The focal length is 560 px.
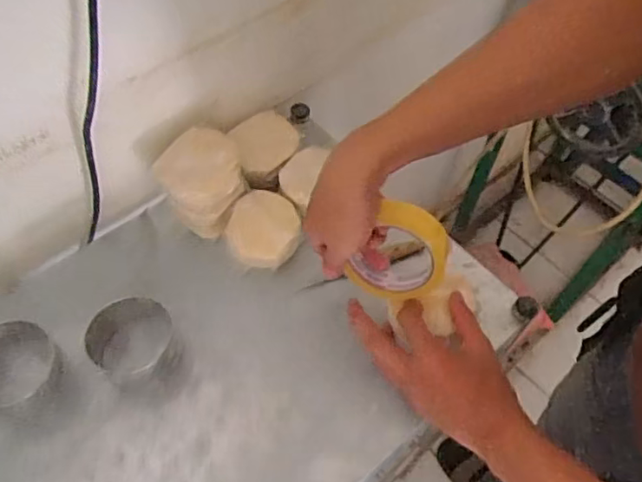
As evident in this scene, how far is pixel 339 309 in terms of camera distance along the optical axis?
0.60 metres

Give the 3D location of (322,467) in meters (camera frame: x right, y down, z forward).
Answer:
(0.001, 0.203, 0.504)

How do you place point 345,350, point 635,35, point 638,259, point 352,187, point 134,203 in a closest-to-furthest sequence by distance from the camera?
point 635,35 → point 352,187 → point 345,350 → point 134,203 → point 638,259

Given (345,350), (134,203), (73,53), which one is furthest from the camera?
(134,203)

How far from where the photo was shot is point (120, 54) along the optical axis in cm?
52.6

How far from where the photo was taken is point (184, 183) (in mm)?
567

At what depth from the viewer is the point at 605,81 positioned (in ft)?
1.16

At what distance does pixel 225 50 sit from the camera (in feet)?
1.99

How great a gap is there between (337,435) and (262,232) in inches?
8.54

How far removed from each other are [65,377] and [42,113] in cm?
24.3

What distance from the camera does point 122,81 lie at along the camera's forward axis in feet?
1.76

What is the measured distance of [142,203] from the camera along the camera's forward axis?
25.54 inches

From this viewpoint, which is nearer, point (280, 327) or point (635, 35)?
point (635, 35)

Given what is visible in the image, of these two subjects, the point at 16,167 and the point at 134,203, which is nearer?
the point at 16,167

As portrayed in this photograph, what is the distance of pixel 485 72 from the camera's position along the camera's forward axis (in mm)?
369

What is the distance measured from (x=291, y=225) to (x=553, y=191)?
108.6cm

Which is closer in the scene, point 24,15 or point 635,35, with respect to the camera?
point 635,35

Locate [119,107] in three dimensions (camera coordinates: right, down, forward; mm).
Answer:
(-197, -130, 552)

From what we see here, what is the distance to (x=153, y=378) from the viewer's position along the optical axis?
534 millimetres

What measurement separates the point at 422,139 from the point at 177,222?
325 mm

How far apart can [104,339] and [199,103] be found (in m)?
0.27

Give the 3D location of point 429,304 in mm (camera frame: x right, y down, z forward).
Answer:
(104, 61, 538)

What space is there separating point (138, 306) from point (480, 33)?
0.71 m
